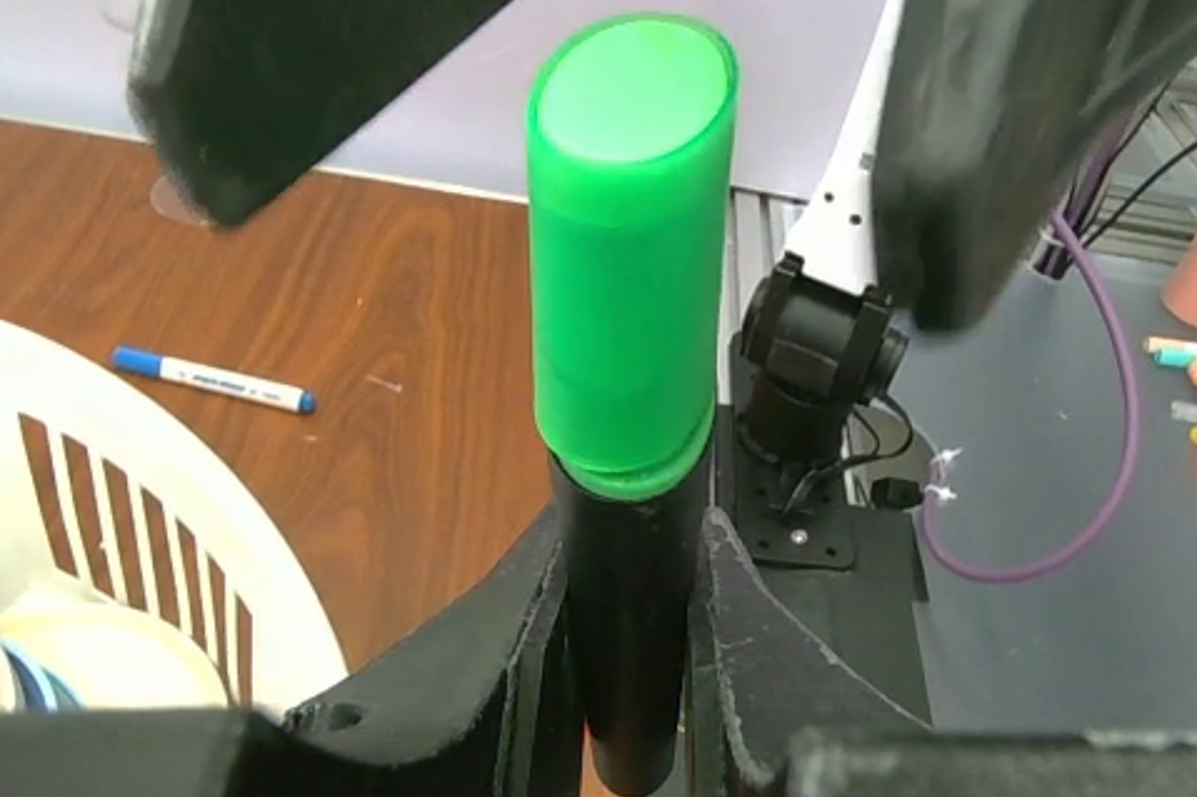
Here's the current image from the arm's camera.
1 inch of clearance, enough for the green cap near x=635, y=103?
yes
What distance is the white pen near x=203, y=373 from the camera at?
It's about 23.0 inches away.
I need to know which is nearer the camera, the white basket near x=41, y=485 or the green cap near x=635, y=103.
The green cap.
